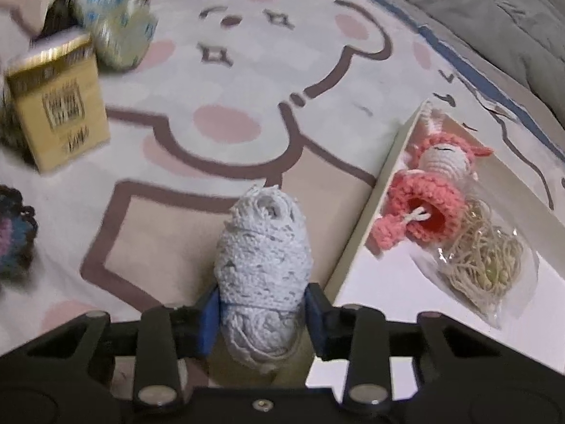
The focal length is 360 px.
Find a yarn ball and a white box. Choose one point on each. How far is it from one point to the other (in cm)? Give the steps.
Yarn ball: pixel (264, 252), depth ~ 12.7 cm
White box: pixel (560, 328), depth ~ 28.3 cm
Difference in the image plane ~ 35.1 cm
Depth difference = 28.3 - 12.7 = 15.6 cm
Distance = sqrt(difference in the image plane**2 + depth difference**2) = sqrt(35.1**2 + 15.6**2) = 38.4 cm
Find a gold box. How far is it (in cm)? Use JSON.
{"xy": [52, 81], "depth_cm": 16.3}
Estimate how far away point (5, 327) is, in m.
0.149
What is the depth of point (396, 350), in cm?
8.5
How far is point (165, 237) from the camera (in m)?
0.203
